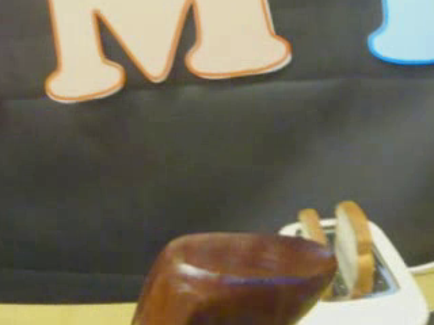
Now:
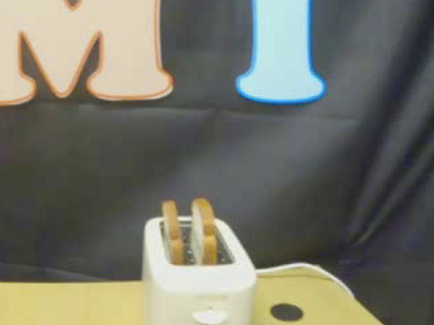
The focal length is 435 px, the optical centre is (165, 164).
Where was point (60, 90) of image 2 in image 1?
[154, 73]
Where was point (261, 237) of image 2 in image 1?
[411, 228]
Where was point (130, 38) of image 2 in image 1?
[230, 1]
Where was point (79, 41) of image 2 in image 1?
[168, 11]
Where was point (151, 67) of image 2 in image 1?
[261, 32]
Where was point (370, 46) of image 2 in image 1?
out of view
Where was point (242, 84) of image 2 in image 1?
[374, 44]
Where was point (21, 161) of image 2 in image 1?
[123, 160]
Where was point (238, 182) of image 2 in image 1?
[381, 163]
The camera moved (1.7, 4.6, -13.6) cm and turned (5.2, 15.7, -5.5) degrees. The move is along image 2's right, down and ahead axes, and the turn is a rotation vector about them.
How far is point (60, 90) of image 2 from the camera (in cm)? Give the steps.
Match in image 1: (154, 73)
Lens distortion: too large to triangulate
Depth ≈ 76.1 cm
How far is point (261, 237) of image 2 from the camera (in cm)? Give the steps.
Match in image 1: (411, 228)
Lens distortion: too large to triangulate
Depth ≈ 82.0 cm
